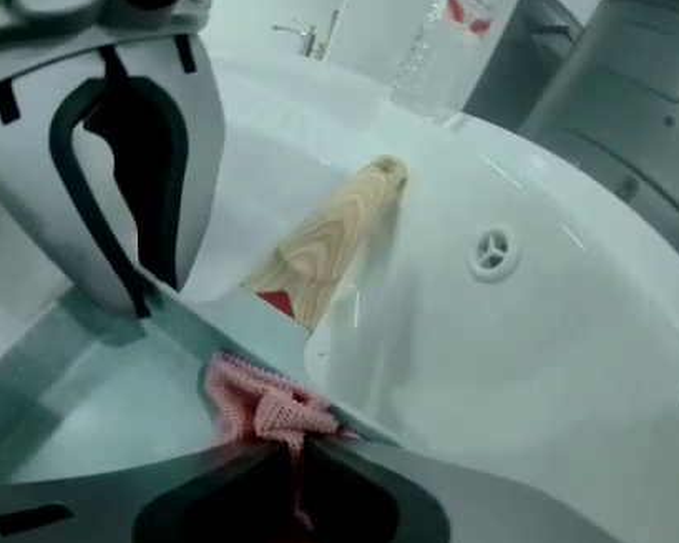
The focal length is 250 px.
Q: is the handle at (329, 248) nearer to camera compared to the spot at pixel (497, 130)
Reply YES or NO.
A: YES
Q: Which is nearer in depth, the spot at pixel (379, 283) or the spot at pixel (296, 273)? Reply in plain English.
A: I'd say the spot at pixel (296, 273).
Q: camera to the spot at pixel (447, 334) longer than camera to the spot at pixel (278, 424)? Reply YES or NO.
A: YES
